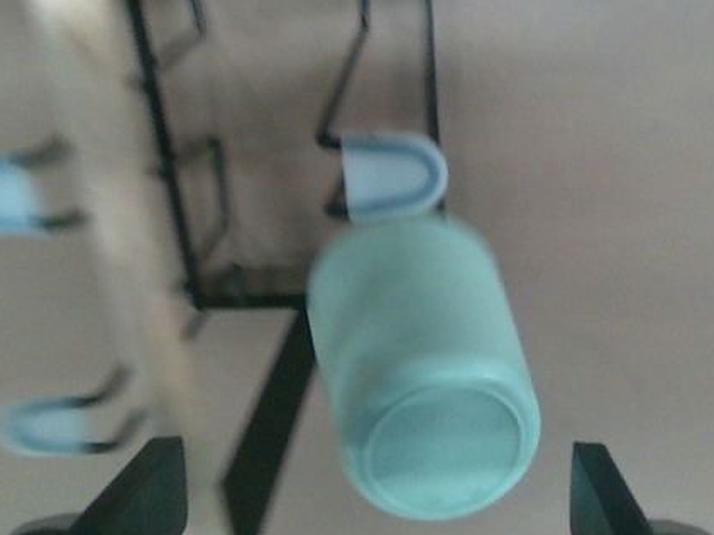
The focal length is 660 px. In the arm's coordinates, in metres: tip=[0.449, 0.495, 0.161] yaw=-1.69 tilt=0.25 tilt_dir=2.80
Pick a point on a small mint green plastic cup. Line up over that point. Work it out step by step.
Small mint green plastic cup: pixel (417, 346)
Where the gripper would land: (390, 414)
Offset right in the picture: about 0.007 m
Offset up in the picture: about 0.015 m
Picture right, in the arm's axes = (cos(yaw), sin(yaw)) = (cos(-1.69), sin(-1.69)) = (-0.119, -0.993)
Picture up, in the arm's axes = (-sin(yaw), cos(yaw)) = (0.993, -0.119)
Move = offset right * picture right + offset up * picture up = 0.007 * (-0.119, -0.993) + 0.015 * (0.993, -0.119) = (0.014, -0.009) m
Goal = tip + move = (0.449, 0.495) + (0.014, -0.009) = (0.463, 0.486) m
Length of the move = sqrt(0.014^2 + (-0.009)^2) = 0.017 m
Lined up to begin with (within 0.02 m)? 0.017 < 0.02, so yes
